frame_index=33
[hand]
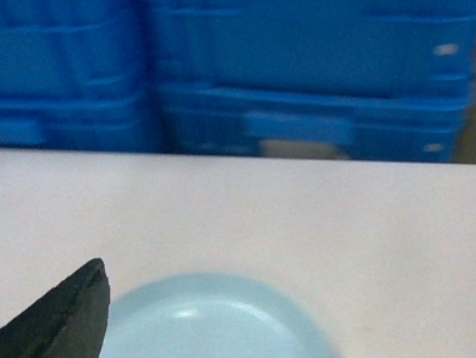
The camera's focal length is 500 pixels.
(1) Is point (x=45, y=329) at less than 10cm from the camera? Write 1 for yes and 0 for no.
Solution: 1
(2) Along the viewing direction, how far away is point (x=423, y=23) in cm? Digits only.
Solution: 40.9
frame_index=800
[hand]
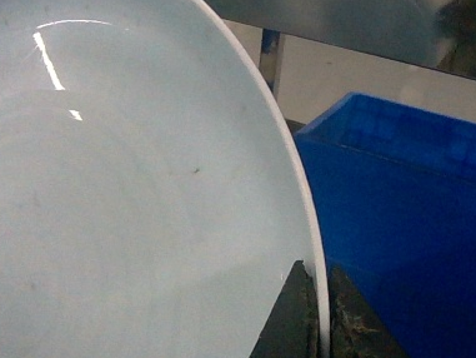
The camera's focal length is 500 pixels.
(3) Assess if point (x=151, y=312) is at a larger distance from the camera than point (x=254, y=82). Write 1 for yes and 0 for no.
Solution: 1
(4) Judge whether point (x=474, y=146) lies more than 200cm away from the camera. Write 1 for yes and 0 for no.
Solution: 0
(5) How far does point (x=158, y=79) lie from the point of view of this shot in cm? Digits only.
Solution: 12.5
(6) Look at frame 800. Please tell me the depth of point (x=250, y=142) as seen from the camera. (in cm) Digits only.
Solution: 10.3
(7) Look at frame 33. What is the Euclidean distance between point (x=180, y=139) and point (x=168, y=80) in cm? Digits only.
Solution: 7.5
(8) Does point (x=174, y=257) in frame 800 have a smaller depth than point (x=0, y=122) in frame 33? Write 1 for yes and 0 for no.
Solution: 1
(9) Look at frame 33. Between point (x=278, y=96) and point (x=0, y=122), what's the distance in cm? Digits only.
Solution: 28.4
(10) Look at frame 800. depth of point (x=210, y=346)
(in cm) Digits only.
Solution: 10.5
